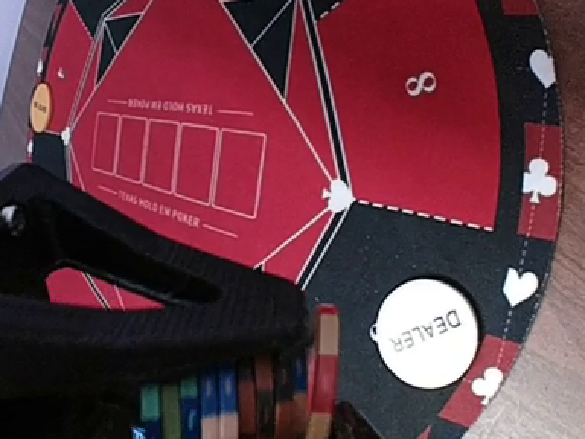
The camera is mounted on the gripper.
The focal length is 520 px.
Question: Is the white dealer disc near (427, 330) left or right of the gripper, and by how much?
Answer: right 8.6 cm

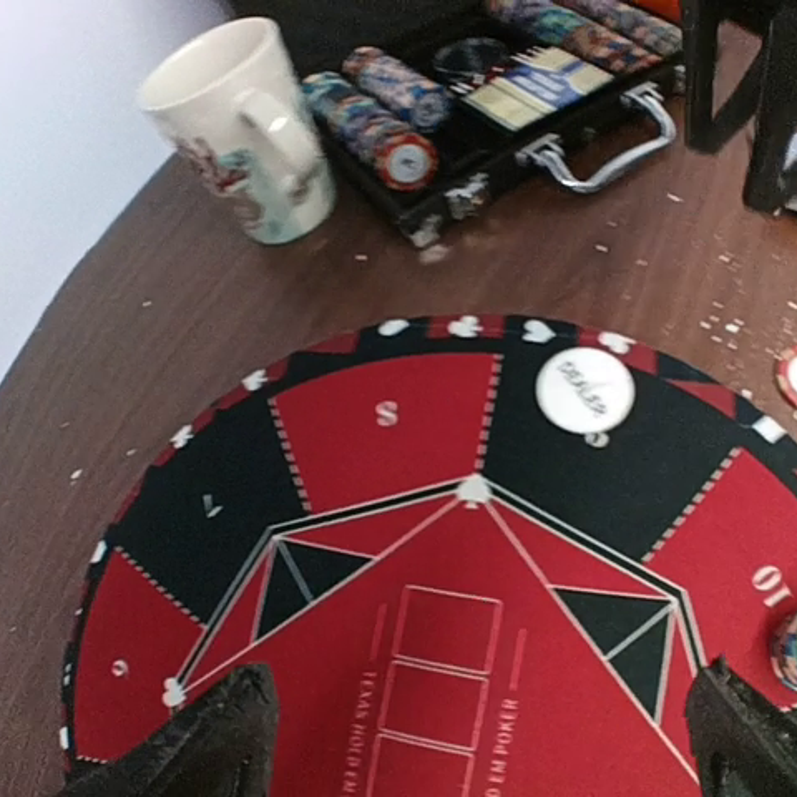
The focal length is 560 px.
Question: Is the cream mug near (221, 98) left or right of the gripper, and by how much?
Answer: left 14.6 cm

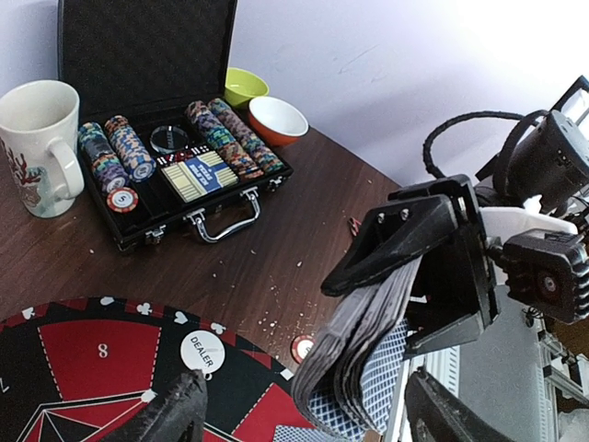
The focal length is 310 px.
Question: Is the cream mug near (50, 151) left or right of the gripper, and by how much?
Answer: left 23.9 cm

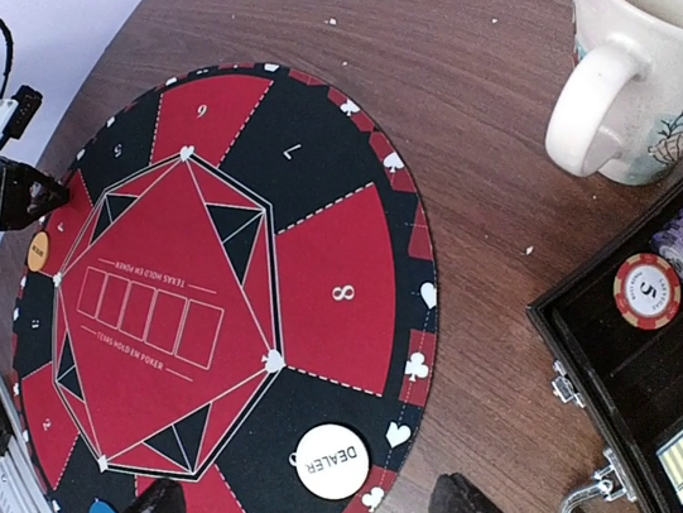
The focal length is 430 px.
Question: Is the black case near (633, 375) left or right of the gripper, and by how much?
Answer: right 16.4 cm

